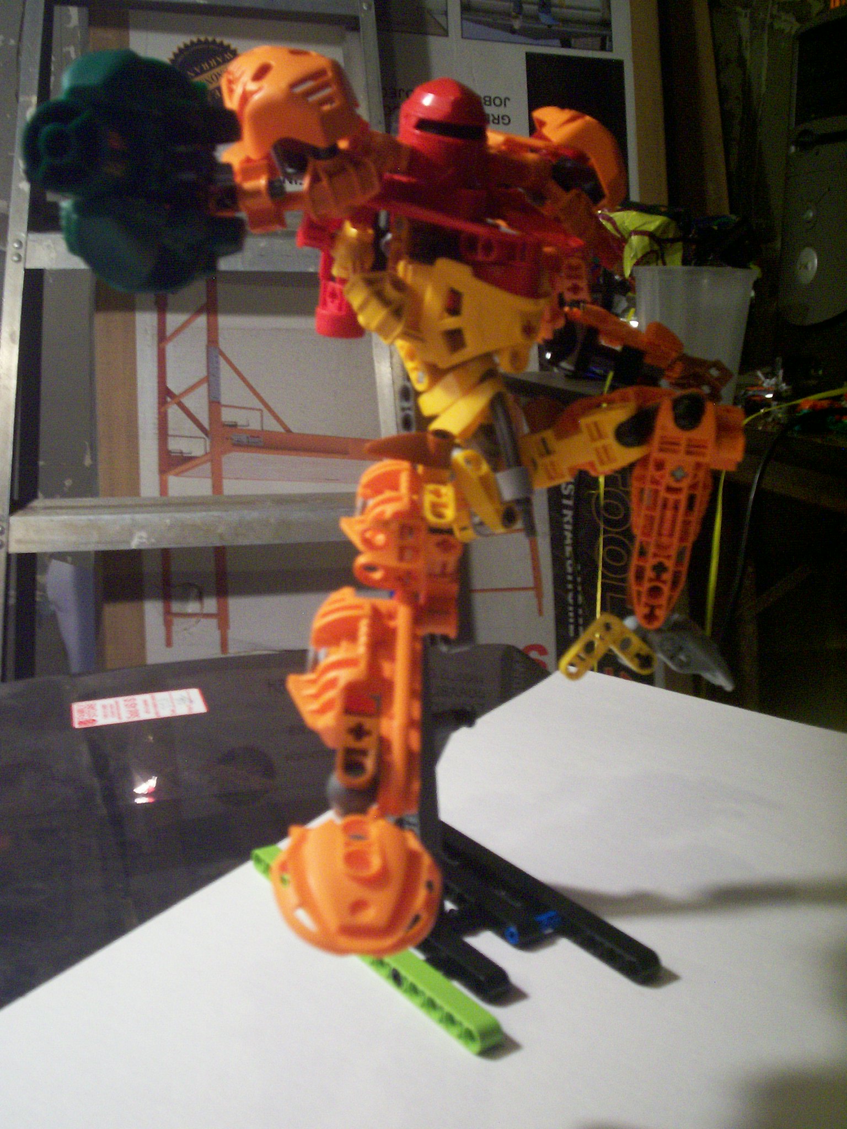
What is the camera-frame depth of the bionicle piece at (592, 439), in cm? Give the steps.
Edges: (530, 470), (655, 416)
True size parallel to the image plane ≈ 4.1 cm
Size in the image = √((655 - 530)² + (470 - 416)²) = 136 px
Focal length ≈ 1170 px
Depth = focal length · true size / size in the image = 1170 · 4.1 / 136 = 35.3 cm
